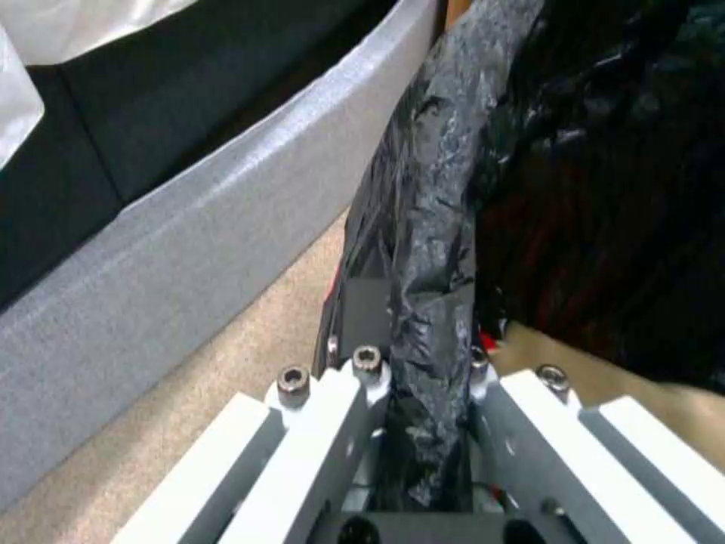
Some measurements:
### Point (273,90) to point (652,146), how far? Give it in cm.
41.2 cm

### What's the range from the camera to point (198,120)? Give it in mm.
409 mm

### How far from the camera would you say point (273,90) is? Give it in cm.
47.3 cm

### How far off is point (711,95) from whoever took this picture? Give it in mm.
157 mm

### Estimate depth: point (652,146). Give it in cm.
17.6 cm

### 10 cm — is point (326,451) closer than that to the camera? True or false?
True

